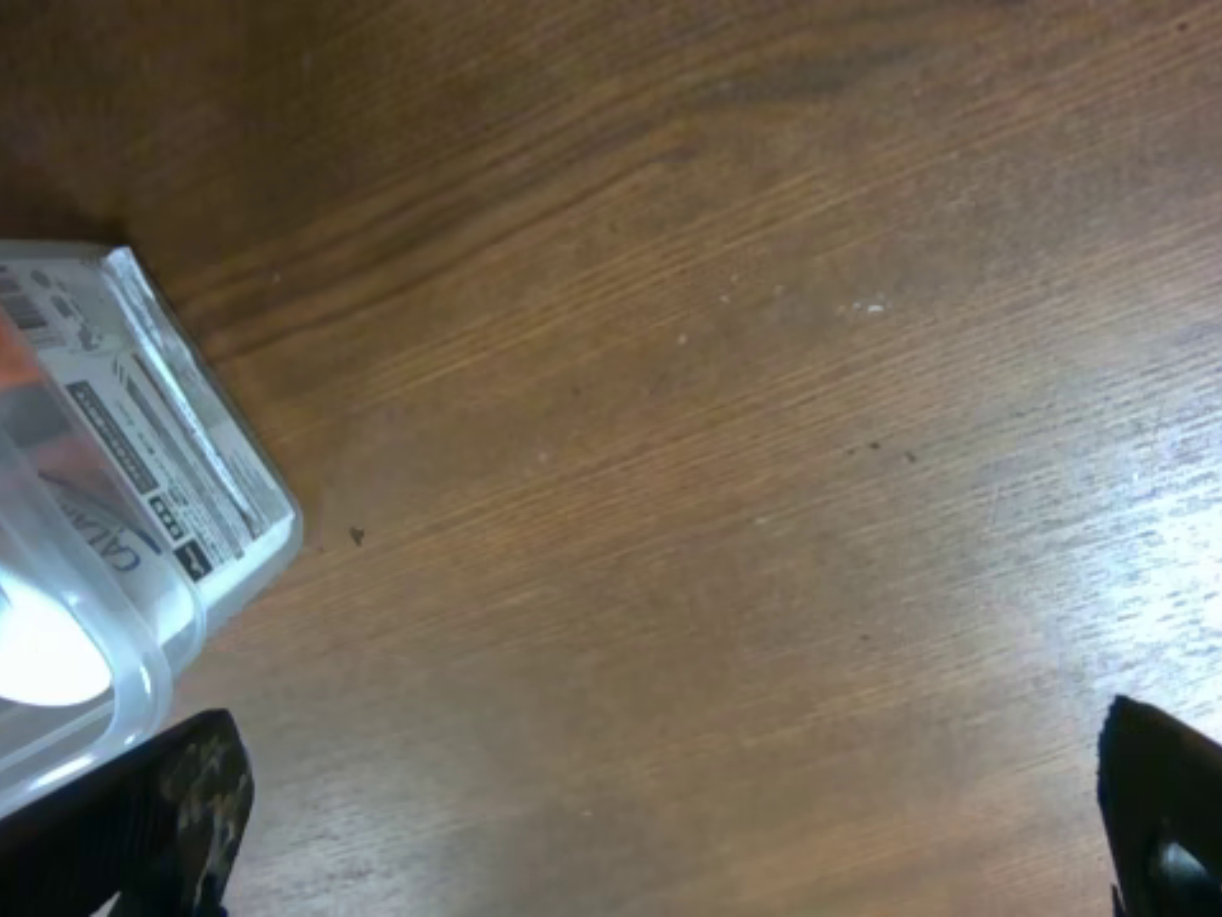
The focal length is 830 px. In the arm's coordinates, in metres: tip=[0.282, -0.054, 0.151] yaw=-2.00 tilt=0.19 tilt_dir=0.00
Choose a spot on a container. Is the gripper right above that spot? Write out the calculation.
Container: pixel (52, 556)
Spot straight below the gripper: (687, 434)
Error right in the image ≈ -0.127 m
Error up in the image ≈ -0.005 m
Image right, in the arm's axes = (cos(yaw), sin(yaw)) = (cos(-2.00), sin(-2.00)) = (-0.416, -0.909)
Image up, in the arm's axes = (-sin(yaw), cos(yaw)) = (0.909, -0.416)
Move = error right × image right + error up × image up = -0.127 × (-0.416, -0.909) + (-0.005) × (0.909, -0.416) = (0.048, 0.118) m
Goal = tip + move = (0.282, -0.054) + (0.048, 0.118) = (0.330, 0.064) m
Length of the move = √(0.048² + 0.118²) = 0.127 m
Lined up (within 0.02 m)? 0.127 ≥ 0.02, so no
